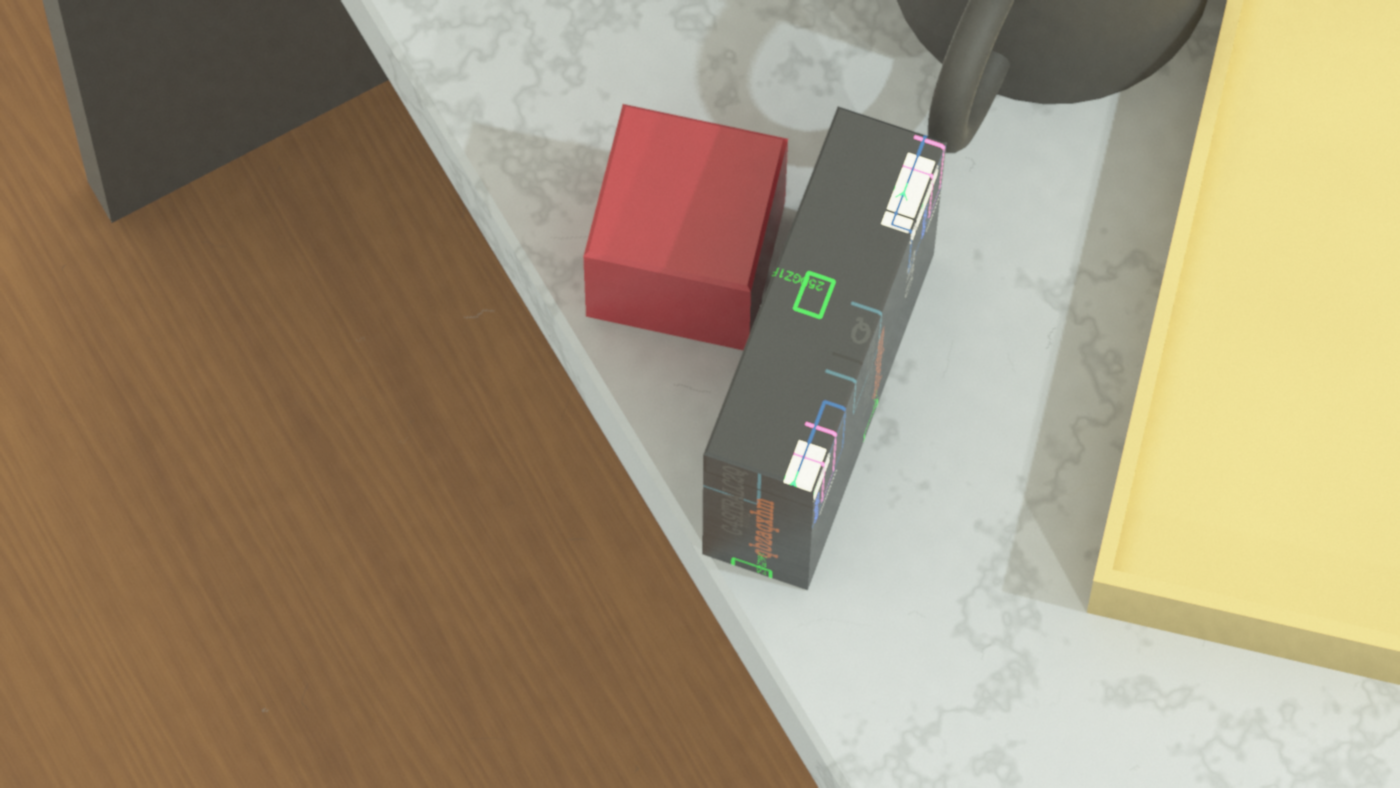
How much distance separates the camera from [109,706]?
2087mm

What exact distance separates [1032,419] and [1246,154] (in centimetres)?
9.1

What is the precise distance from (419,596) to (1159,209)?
712 mm

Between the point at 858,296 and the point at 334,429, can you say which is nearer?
the point at 858,296

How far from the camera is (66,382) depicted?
2.133 meters

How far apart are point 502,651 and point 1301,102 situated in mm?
709

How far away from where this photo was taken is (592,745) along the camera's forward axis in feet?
6.832

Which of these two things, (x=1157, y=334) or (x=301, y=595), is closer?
(x=1157, y=334)

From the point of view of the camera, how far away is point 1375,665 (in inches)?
54.47

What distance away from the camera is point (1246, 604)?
1374 millimetres

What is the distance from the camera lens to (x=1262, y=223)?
143.4 centimetres

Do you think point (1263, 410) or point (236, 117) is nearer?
point (1263, 410)

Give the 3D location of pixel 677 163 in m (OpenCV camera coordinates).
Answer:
(-0.006, -0.057, 1.396)

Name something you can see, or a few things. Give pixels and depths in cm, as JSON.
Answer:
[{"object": "cube", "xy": [685, 227], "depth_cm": 139.0}]

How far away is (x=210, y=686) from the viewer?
209.0 cm

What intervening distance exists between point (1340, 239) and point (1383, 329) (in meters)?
0.027

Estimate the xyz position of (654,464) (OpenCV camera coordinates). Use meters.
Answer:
(-0.011, 0.018, 1.413)

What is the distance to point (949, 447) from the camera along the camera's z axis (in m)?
1.415
